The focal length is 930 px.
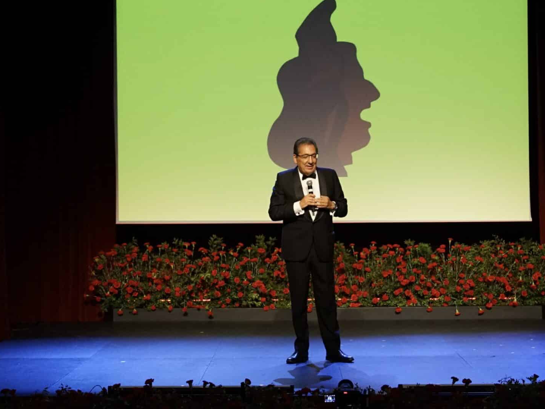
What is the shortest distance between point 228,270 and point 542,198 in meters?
3.43

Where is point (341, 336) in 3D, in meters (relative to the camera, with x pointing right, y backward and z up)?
(0.64, -8.57, -1.23)

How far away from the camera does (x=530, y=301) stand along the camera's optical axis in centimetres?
958

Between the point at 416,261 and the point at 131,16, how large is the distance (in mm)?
4014

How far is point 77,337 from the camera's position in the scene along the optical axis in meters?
8.79

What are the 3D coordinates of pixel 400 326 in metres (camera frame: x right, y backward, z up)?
(1.26, -9.06, -1.20)

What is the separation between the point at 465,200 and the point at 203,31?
11.0ft

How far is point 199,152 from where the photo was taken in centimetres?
1000

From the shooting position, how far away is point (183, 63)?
10.0 meters

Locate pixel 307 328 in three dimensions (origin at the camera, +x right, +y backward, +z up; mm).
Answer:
(274, -7246, -975)

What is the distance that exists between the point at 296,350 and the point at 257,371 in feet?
1.37

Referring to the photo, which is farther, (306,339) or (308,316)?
(308,316)

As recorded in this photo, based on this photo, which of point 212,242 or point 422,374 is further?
point 212,242

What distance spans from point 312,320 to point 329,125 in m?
2.11

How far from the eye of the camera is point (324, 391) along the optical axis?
5510 mm

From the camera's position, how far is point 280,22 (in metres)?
10.0

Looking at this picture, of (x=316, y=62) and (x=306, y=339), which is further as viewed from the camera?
(x=316, y=62)

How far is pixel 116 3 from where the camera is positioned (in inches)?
395

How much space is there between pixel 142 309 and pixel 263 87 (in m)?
2.68

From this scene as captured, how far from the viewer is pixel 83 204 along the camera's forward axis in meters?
9.88

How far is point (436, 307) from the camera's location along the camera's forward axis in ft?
31.0
